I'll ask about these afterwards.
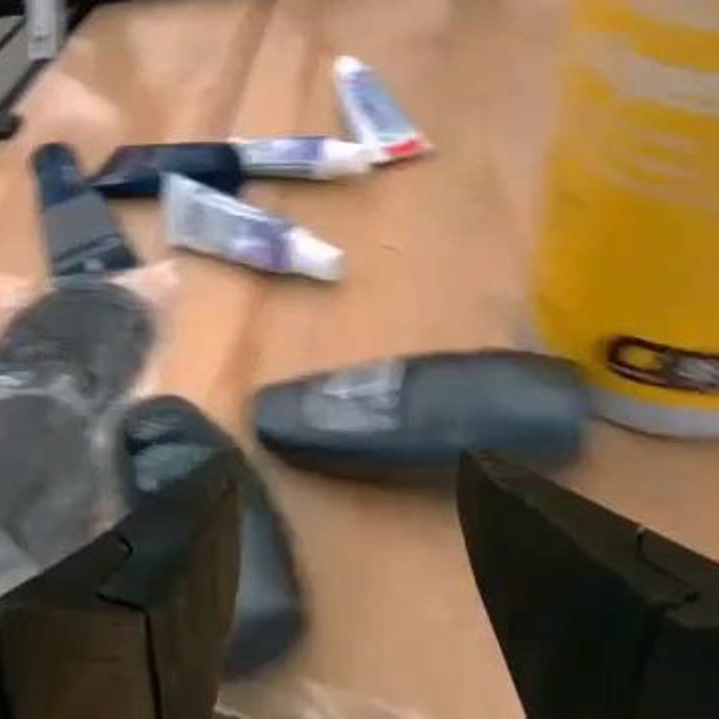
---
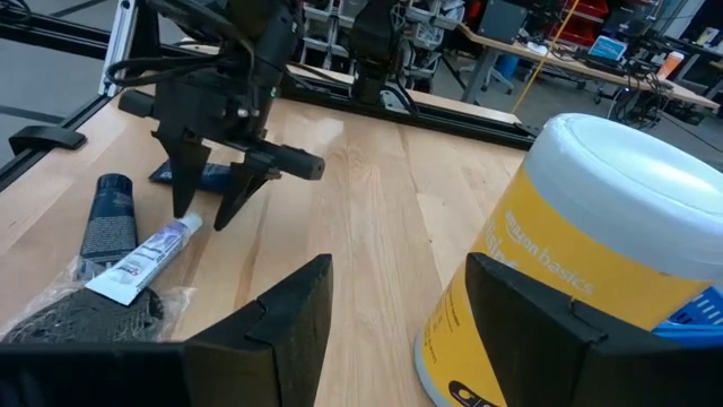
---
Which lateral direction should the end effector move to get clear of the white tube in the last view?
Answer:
right
